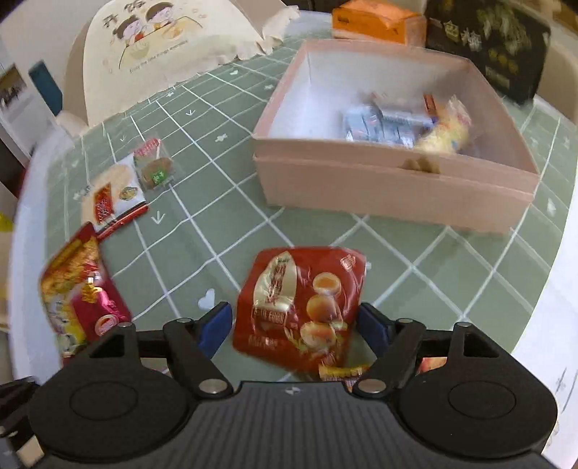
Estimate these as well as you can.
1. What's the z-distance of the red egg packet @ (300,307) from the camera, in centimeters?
14.7 centimeters
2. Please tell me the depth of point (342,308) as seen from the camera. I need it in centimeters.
14.4 centimeters
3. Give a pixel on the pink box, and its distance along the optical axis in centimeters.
(394,184), 15.8 centimeters
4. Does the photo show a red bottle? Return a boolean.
False
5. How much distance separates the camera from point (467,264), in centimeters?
16.3 centimeters
